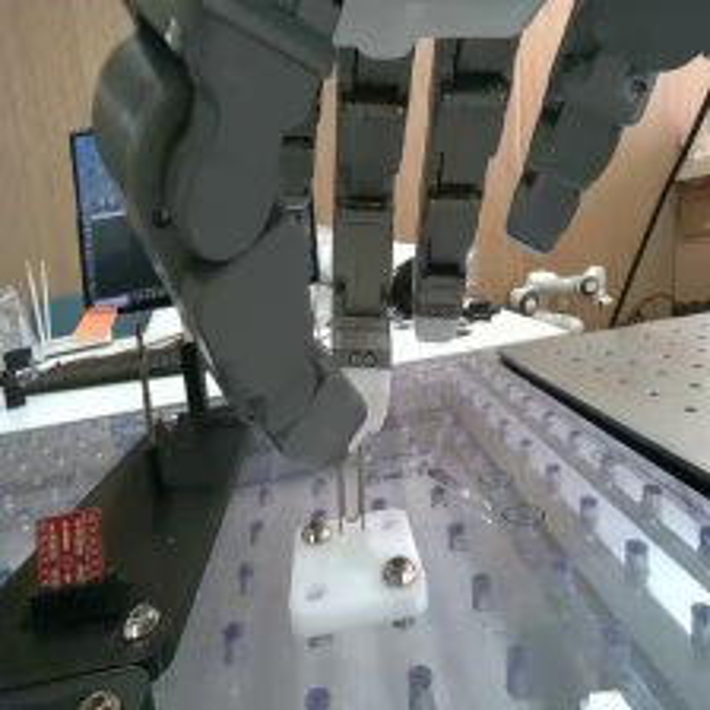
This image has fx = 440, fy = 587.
**Question:** How wide does the hand have to open to take the small white block?
(A) 38 mm
(B) 23 mm
**Answer:** (A)

**Question:** Between the black fixture and the small white block, what's closest to the camera?
(A) the black fixture
(B) the small white block
**Answer:** (B)

**Question:** Find the depth of the small red board.
(A) 73 mm
(B) 134 mm
**Answer:** (B)

